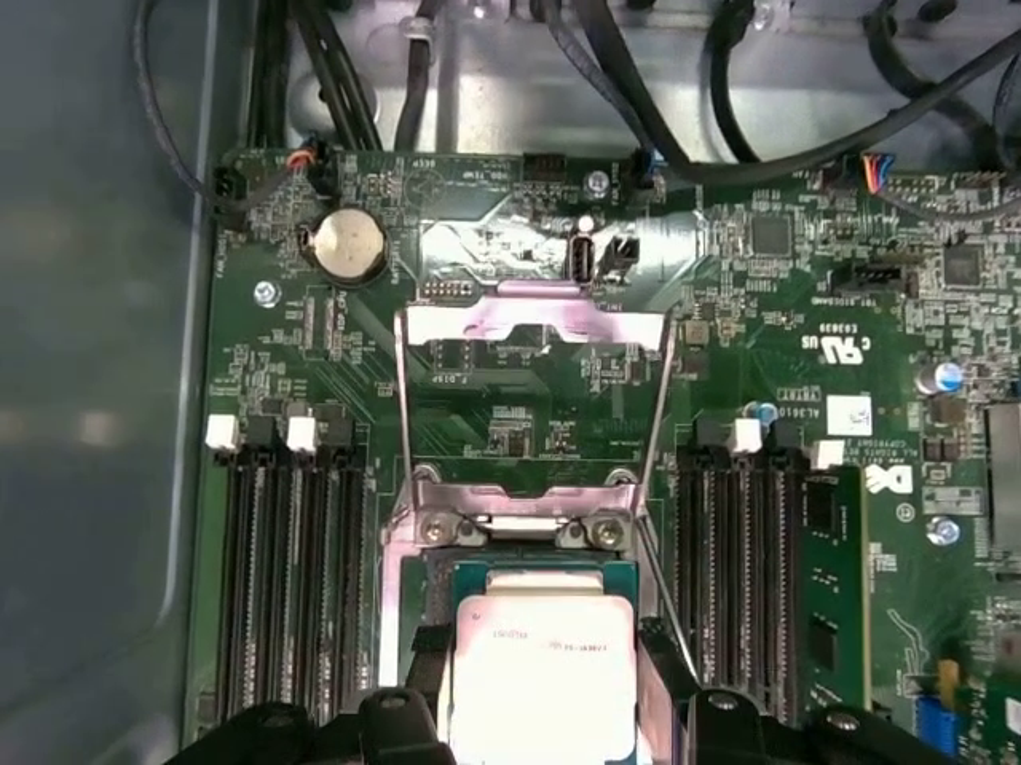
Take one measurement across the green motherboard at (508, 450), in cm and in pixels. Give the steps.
Real size ≈ 21.7 cm
Endpoints: (208, 442), (989, 465)
Apparent size = √((989 - 208)² + (465 - 442)²) = 781 px
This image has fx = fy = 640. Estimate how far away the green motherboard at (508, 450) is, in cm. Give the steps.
Distance = focal length × real size / apparent size = 640 × 21.7 / 781 = 17.8 cm
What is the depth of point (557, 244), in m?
0.18
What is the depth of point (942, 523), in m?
0.18
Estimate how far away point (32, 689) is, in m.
0.12
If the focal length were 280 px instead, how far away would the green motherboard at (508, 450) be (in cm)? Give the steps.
Distance = focal length × real size / apparent size = 280 × 21.7 / 781 = 7.8 cm
